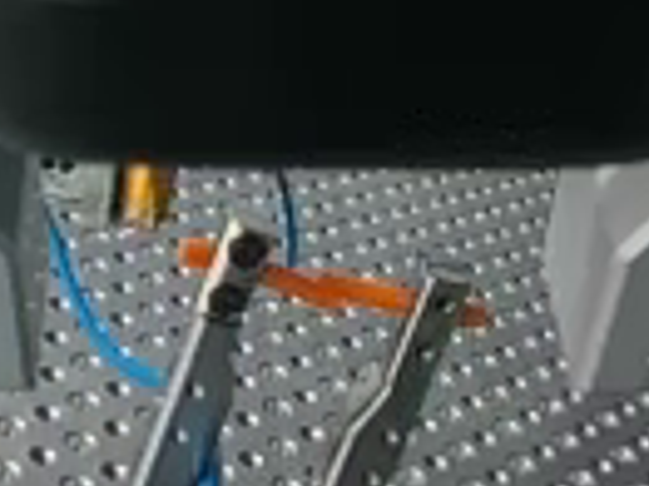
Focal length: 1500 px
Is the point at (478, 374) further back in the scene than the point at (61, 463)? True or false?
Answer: True
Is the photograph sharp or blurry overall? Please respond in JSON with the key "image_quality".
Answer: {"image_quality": "blurry"}
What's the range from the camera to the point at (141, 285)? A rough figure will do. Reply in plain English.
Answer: Along the camera's viewing axis, the point at (141, 285) is 50 centimetres out.
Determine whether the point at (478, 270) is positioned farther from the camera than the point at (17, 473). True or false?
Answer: True
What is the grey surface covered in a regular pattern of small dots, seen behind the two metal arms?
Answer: It appears to be a perforated metal surface.
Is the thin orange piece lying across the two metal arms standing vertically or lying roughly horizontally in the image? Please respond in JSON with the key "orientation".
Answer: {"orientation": "roughly horizontal"}
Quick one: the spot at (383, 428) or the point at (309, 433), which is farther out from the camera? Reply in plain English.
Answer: In this photo, of the point at (309, 433) and the spot at (383, 428), the more distant one is the point at (309, 433).
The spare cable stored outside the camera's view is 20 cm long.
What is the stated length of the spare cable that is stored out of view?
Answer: The spare cable is stated to be 20 cm long.
